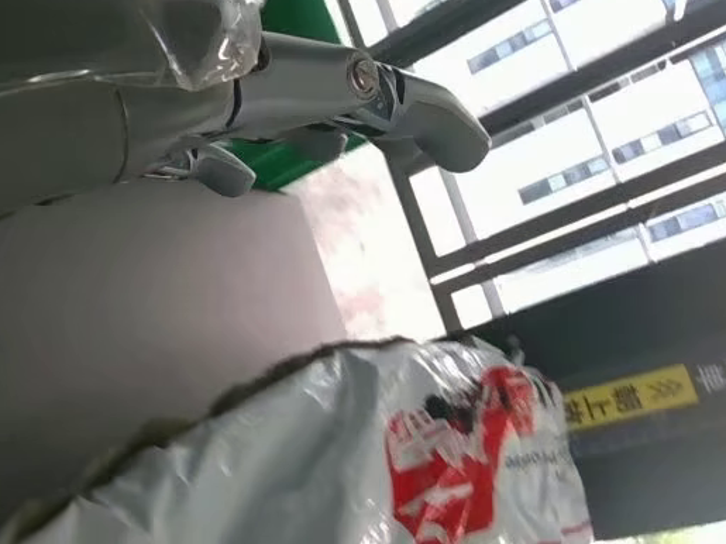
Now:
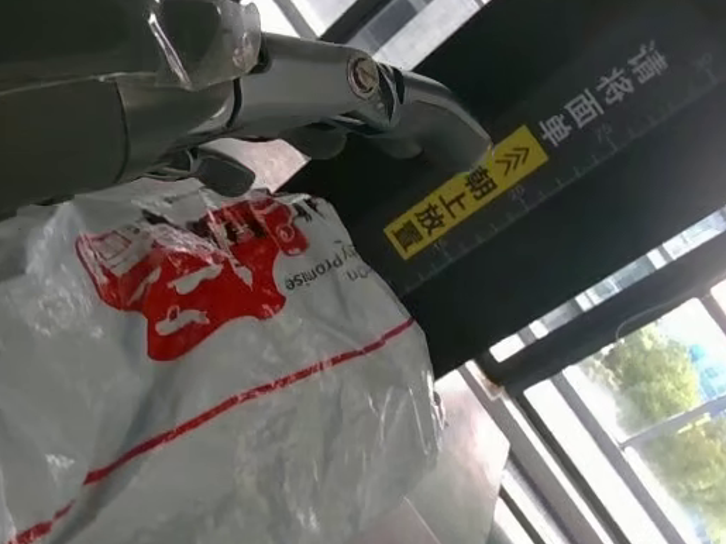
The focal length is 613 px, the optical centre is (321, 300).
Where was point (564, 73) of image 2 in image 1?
out of view
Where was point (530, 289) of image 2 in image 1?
[649, 508]
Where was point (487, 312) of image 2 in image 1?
[601, 513]
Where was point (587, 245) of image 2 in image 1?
[715, 488]
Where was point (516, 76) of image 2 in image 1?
[688, 322]
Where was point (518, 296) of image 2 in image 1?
[635, 510]
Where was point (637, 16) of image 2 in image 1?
out of view
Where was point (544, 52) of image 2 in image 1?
[720, 310]
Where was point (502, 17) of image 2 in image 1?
[689, 269]
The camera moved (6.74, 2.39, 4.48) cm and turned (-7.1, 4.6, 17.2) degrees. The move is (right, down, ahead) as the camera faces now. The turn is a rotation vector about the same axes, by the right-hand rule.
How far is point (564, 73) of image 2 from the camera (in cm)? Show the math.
In image 1: out of view, so can't triangulate
Depth ≈ 28.8 cm
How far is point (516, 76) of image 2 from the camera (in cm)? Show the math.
In image 1: (688, 322)
Lens distortion: small
Corrected for the turn = (688, 322) rotated by (7.1, -4.6, -17.2) degrees = (609, 148)
Shift in x = 609 - 516 = 93 px
Pixels from centre = 609 - 321 = 288 px
Depth = (focal length · move right - pixels from centre · move ahead) / shift = (613 · 6.74 - 288 · 4.48) / 93 = (4131.62 - 1290.24) / 93 = 2841.38 / 93 = 30.6 cm
